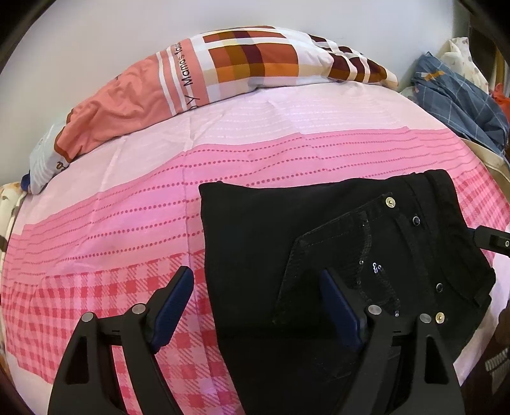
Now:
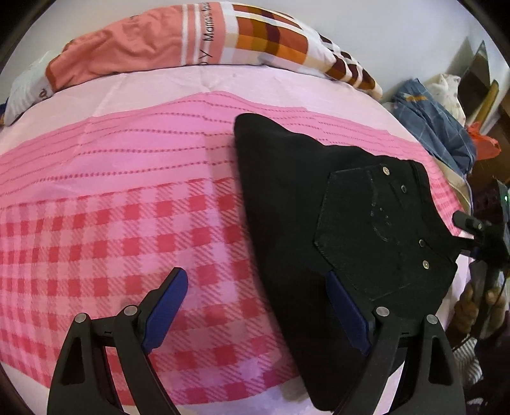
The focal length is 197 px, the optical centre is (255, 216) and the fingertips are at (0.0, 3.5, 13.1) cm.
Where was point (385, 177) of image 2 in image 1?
[388, 213]
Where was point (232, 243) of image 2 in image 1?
[205, 314]
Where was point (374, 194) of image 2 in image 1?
[366, 247]
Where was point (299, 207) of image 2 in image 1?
[255, 288]
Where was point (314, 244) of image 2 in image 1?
[271, 322]
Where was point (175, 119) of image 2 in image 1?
[158, 191]
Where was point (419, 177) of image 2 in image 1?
[441, 193]
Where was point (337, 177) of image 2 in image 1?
[306, 243]
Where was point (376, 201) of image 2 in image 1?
[368, 256]
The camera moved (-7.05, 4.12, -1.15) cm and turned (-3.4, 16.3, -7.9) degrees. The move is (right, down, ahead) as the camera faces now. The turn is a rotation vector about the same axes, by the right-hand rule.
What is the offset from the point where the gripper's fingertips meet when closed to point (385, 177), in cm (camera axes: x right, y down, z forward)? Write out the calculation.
In image 1: (388, 213)
Lens distortion: too large to triangulate
Estimated depth ≈ 17.0 cm
Right of the camera ≈ 13.6 cm
Down from the camera ≈ -4.0 cm
Offset = (right, down, depth) − fingertips = (13.6, -4.0, 17.0) − (0.0, 3.5, 13.1) = (13.6, -7.5, 3.9) cm
Would the fingertips close on that exact spot? no
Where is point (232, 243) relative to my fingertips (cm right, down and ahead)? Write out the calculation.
In image 1: (205, 314)
Lens distortion: too large to triangulate
Estimated depth ≈ 13.3 cm
Right of the camera = (x − centre x) × depth ÷ focal length = (232 − 255) × 13.3 ÷ 197 = -1.6 cm
Down from the camera = (y − centre y) × depth ÷ focal length = (243 − 216) × 13.3 ÷ 197 = 1.8 cm
Offset = (right, down, depth) − fingertips = (-1.6, 1.8, 13.3) − (0.0, 3.5, 13.1) = (-1.6, -1.7, 0.2) cm
Would the fingertips close on that exact spot? maybe
